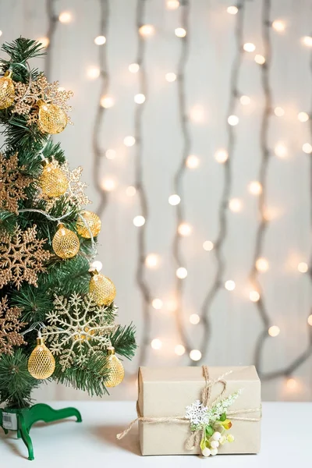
<question>Guess how far the gold snowflake ornament at (77, 329) is from the lens. No need to be exact.</question>
<answer>roughly 106 centimetres</answer>
<question>Tell me how far into the scene the kraft paper gift box sits, measured from the camera. No need to be exact.</question>
<answer>roughly 104 centimetres</answer>
<question>What distance is point (185, 60) from the camera at? No need to be exact.</question>
<answer>roughly 129 centimetres</answer>
<question>Estimate the distance that separates the kraft paper gift box at (184, 394) and the gold snowflake ornament at (77, 329). No need to be exact.</question>
<answer>roughly 15 centimetres</answer>
<question>dist point (196, 278) to point (218, 266)? No need to be exact.</question>
<answer>roughly 4 centimetres</answer>
<question>Let me check the distance from point (303, 239) to point (185, 60). No need to be exact.</question>
<answer>roughly 32 centimetres</answer>
<question>Work out how far point (218, 266) is from the camera's viewpoint. No need to be exact.</question>
<answer>roughly 129 centimetres</answer>
